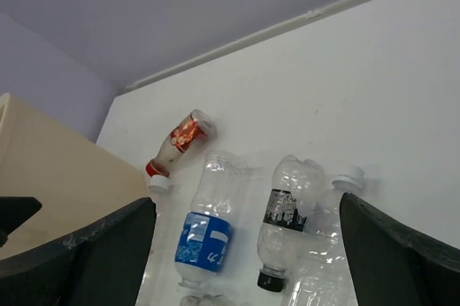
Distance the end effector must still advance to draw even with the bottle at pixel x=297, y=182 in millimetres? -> ~153 mm.
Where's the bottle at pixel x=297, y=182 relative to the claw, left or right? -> Right.
